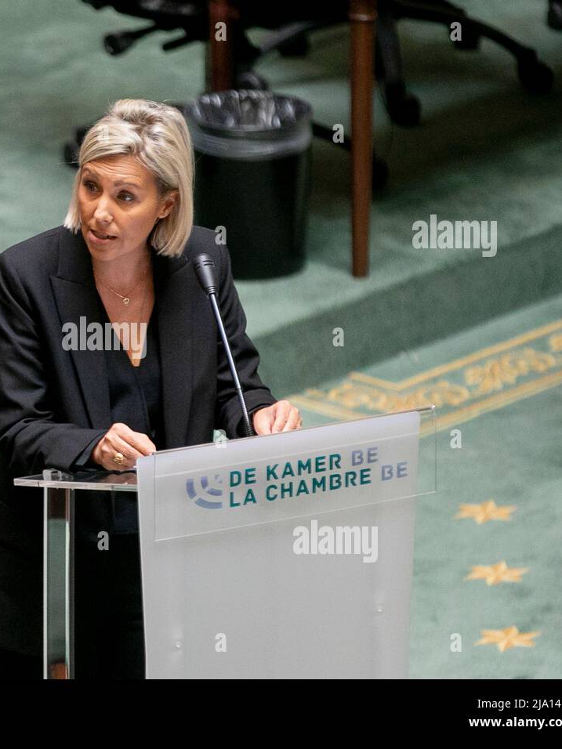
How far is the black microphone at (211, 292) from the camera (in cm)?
514.1
